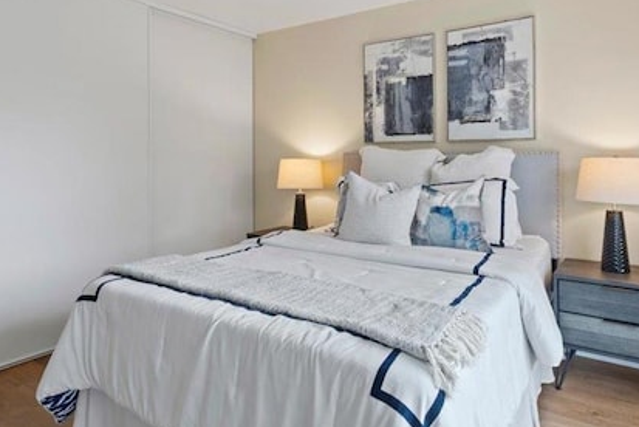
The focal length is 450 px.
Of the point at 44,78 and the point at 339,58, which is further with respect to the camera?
the point at 339,58

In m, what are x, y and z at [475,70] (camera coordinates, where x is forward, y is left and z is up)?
(2.85, -1.06, 0.97)

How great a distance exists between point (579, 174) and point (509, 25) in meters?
1.04

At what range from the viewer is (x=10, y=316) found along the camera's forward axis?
285 cm

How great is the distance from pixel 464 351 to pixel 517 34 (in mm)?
2269

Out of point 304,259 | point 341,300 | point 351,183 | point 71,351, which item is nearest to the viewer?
point 341,300

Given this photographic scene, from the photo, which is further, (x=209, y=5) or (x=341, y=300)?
(x=209, y=5)

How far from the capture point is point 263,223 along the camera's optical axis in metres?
4.26

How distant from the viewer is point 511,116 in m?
2.74

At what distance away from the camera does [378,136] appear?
11.1 feet

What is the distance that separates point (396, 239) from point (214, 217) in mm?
2056

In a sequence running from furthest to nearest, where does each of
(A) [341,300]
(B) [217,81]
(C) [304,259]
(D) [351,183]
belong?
(B) [217,81], (D) [351,183], (C) [304,259], (A) [341,300]

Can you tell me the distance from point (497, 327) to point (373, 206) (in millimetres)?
1131

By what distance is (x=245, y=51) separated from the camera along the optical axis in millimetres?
4088

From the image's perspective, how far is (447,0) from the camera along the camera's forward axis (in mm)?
2944

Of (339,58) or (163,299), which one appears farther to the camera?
(339,58)

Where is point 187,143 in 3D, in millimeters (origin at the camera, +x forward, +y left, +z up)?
(3701, 1057, 589)

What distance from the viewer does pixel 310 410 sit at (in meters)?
1.21

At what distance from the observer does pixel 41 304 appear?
2978mm

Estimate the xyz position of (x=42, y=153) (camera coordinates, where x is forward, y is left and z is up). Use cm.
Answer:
(288, 169, 38)

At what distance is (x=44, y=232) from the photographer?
116 inches

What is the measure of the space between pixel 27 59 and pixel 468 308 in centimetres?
287

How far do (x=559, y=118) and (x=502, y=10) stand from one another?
0.81m
